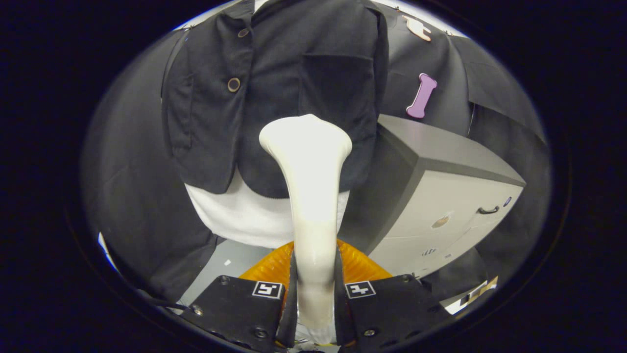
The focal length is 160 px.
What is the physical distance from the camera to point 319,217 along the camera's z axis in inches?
4.39

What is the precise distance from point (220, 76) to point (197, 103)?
5.7 cm

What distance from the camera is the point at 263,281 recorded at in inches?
2.41

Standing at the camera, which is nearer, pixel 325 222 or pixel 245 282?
pixel 245 282

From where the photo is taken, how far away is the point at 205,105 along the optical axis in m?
0.154

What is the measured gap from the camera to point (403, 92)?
48.2cm

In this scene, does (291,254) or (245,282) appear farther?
(291,254)

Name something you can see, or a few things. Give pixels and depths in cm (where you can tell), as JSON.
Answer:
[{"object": "black garment", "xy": [274, 88]}, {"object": "steamer", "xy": [308, 196], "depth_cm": 11.6}, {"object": "white shirt", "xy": [235, 215]}]

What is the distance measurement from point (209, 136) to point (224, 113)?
0.153 feet

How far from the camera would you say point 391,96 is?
1.647 ft

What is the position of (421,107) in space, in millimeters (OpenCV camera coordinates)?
(458, -362, 517)

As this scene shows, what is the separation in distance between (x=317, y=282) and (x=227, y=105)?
0.776 feet

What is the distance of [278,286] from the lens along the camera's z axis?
5.9cm

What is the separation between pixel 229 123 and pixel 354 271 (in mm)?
227

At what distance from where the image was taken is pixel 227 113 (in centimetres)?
16.5

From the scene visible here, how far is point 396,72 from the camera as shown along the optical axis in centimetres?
42.0

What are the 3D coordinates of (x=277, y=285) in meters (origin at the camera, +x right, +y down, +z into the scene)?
(-0.021, 0.062, 0.060)

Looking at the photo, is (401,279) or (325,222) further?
(325,222)
